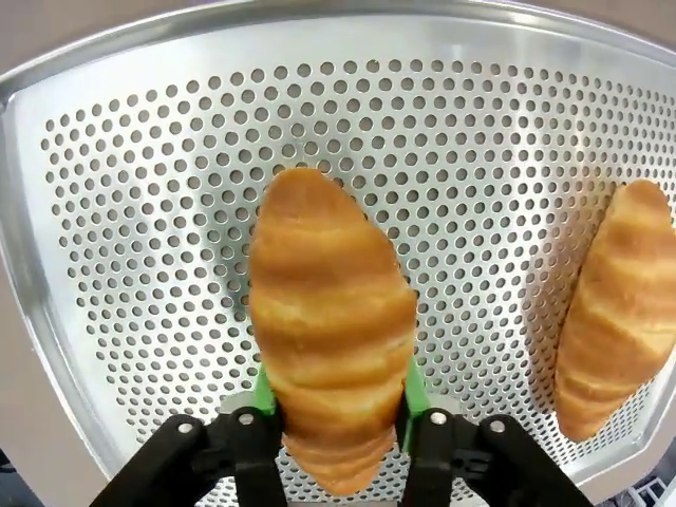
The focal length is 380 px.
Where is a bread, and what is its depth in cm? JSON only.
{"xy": [332, 301], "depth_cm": 10.5}
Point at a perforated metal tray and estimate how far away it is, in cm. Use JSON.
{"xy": [484, 126], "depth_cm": 13.6}
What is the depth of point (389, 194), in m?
0.144
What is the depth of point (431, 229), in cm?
15.0
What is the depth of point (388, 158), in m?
0.138
